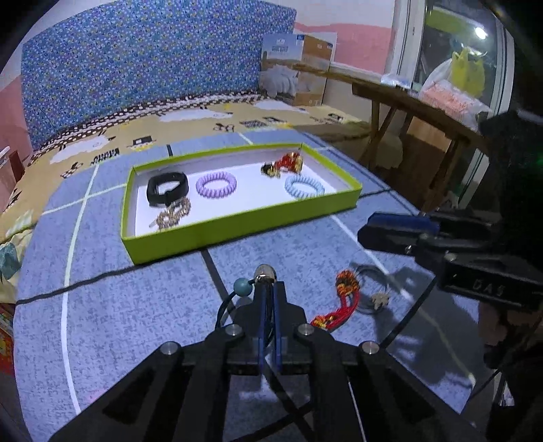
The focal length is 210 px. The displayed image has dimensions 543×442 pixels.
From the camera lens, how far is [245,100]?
1144 millimetres

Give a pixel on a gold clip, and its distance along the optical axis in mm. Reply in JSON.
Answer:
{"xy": [172, 215], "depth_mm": 212}

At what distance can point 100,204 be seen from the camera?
0.722 feet

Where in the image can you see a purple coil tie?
(217, 183)

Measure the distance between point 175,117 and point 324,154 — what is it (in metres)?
0.769

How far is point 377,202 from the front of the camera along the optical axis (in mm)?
289

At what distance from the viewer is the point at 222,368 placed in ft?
0.191

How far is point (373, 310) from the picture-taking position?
0.526 feet

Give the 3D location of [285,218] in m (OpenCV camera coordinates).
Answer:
(0.018, -0.016, 0.216)

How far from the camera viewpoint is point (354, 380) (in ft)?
0.201

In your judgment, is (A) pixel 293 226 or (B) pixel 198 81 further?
(B) pixel 198 81

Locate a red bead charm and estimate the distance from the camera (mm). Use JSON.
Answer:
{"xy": [286, 161], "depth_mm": 308}

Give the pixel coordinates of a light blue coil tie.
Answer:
(303, 186)

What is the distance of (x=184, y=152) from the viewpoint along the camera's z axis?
0.335 metres

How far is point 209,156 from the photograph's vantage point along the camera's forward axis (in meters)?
0.282

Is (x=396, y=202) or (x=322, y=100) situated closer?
(x=396, y=202)

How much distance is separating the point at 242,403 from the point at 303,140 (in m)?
0.471

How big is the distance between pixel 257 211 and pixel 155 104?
1285mm

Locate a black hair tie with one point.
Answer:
[224, 306]

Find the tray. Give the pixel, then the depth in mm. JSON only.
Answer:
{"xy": [238, 235], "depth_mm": 199}

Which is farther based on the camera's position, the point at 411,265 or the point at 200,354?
the point at 411,265

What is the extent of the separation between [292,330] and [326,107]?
60.09 inches

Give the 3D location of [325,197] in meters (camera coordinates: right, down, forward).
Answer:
(0.063, -0.040, 0.224)
